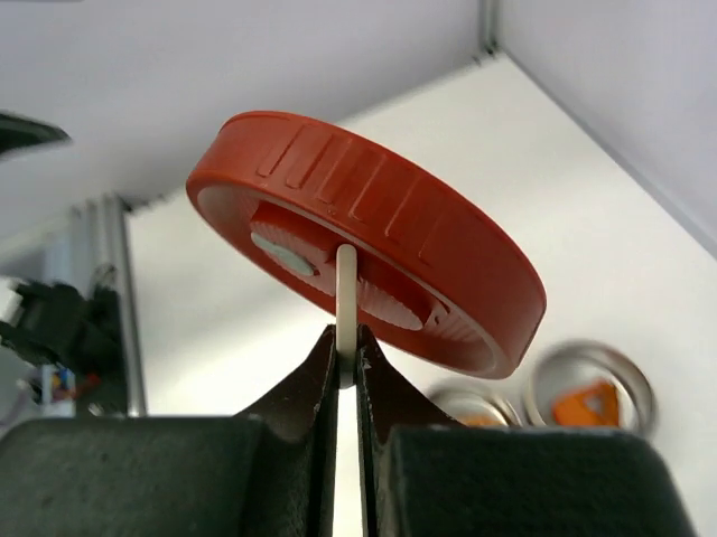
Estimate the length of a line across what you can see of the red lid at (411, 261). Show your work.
Real span ≈ 10.4 cm
Endpoints: (213, 143), (532, 334)
Span in pixels = sqrt((532 - 213)^2 + (334 - 143)^2) = 372 px
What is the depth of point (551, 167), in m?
0.589
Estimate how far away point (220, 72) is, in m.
0.675
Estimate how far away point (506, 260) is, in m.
0.107
